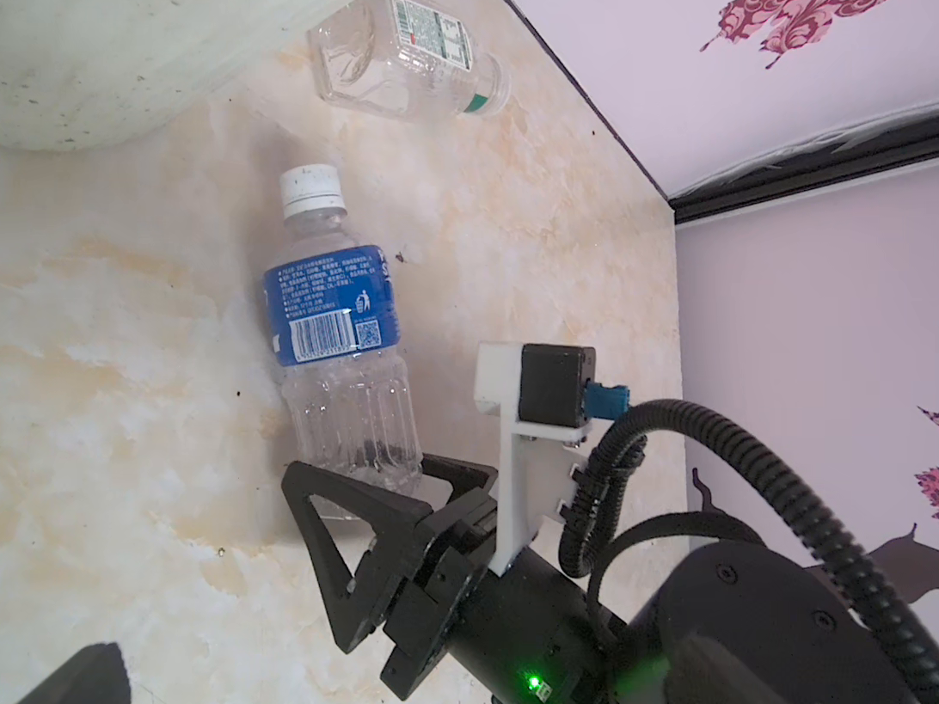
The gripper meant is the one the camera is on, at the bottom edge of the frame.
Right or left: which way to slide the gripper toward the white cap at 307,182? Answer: left
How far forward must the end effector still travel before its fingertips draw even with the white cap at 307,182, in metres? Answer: 0.241 metres
